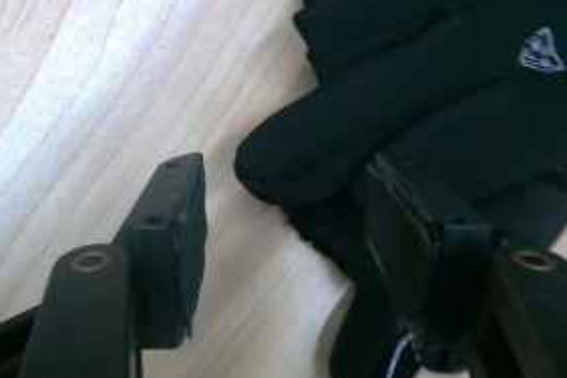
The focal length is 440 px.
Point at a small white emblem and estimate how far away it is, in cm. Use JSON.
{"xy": [539, 59], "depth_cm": 13.9}
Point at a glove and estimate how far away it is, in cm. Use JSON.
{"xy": [495, 61], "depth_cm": 13.7}
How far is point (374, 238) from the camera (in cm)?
10.6
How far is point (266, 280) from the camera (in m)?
0.146
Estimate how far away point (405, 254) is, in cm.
8.8
